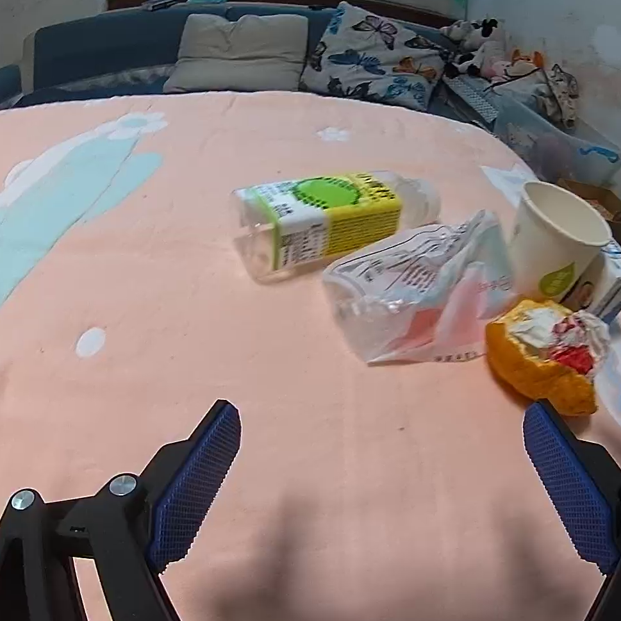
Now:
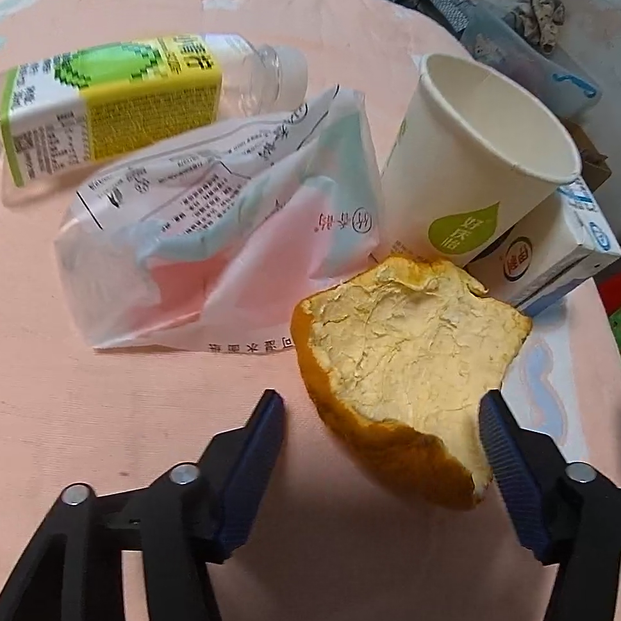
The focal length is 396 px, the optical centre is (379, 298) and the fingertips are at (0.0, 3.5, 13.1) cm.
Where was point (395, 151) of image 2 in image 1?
[514, 242]
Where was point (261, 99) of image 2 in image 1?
[416, 214]
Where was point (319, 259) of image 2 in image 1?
[482, 308]
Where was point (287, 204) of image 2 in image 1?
[462, 278]
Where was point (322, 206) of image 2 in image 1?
[480, 278]
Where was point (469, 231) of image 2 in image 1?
[560, 280]
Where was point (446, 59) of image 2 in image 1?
[534, 184]
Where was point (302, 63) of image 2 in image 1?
[435, 188]
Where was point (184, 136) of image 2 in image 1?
[383, 241]
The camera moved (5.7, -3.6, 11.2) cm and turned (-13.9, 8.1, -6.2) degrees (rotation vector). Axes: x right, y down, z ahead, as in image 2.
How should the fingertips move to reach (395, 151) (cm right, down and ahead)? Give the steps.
Match in image 1: (514, 242)
Lens distortion: too large to triangulate
Estimated depth ≈ 13.6 cm
Right of the camera ≈ 0.6 cm
Down from the camera ≈ -5.3 cm
Offset = (right, down, depth) - fingertips = (0.6, -5.3, 13.6) - (0.0, 3.5, 13.1) = (0.6, -8.8, 0.5) cm
Between the fingers? no
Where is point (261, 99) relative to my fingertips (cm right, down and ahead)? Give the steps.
Match in image 1: (416, 214)
Lens distortion: too large to triangulate
Estimated depth ≈ 17.9 cm
Right of the camera ≈ -6.1 cm
Down from the camera ≈ -10.2 cm
Offset = (right, down, depth) - fingertips = (-6.1, -10.2, 17.9) - (0.0, 3.5, 13.1) = (-6.1, -13.7, 4.8) cm
Between the fingers? no
